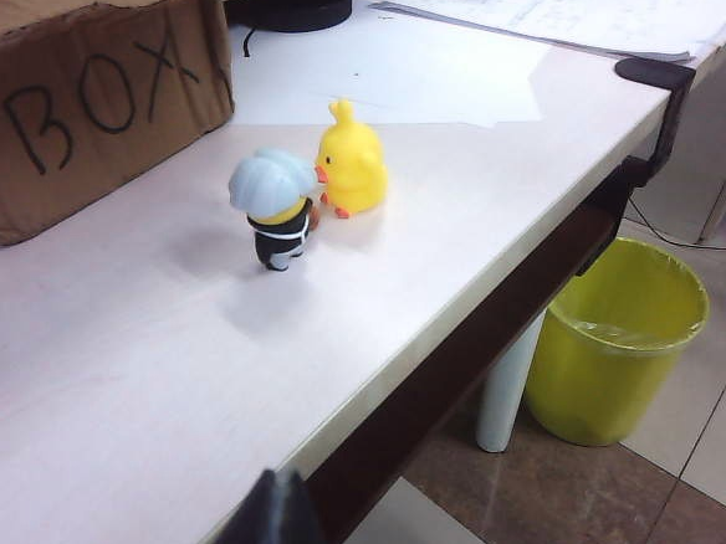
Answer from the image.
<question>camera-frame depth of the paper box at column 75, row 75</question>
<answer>It's 30.5 centimeters away.</answer>
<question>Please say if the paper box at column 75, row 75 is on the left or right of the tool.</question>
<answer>Going by the photo, left.</answer>
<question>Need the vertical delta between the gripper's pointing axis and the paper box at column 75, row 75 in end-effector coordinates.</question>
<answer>Roughly 2.0 centimeters up.</answer>
